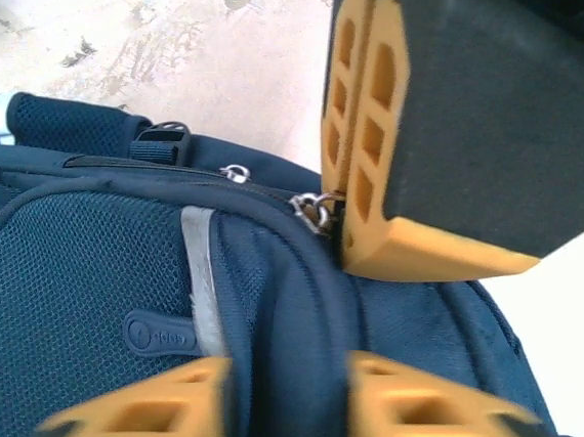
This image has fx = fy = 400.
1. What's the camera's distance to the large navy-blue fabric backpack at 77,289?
0.105m
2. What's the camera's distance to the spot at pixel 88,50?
0.329m
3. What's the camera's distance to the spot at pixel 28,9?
0.355m
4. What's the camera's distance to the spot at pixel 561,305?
0.227m
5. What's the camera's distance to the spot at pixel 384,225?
0.071m
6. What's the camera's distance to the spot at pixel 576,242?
0.243m
